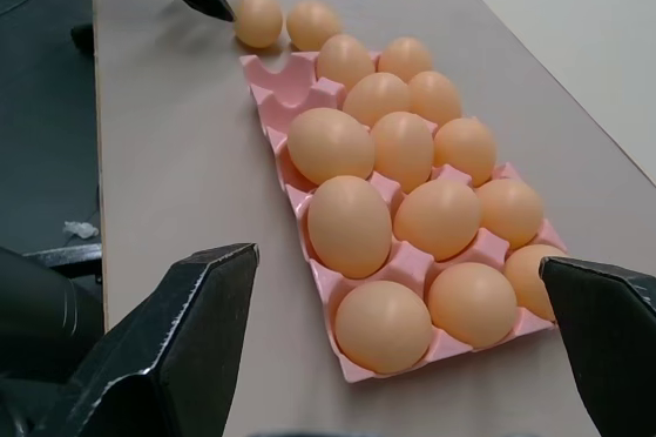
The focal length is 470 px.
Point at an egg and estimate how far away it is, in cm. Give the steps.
Pixel: (381, 321)
Edges: (341, 305), (427, 348)
Size in the image = sqrt((427 - 341)^2 + (348 - 305)^2) = 96 px
Real size: about 4.0 cm
Distance from the camera = focal length * real size / size in the image = 470 * 4.0 / 96 = 19.6 cm
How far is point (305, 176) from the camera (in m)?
0.243
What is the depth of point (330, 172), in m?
0.237
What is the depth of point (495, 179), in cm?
25.9
